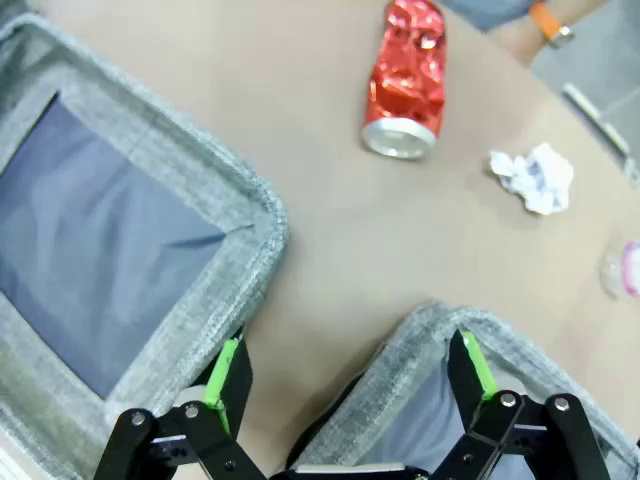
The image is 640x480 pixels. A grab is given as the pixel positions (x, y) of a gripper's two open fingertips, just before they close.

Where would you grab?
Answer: [[518, 148], [542, 223]]

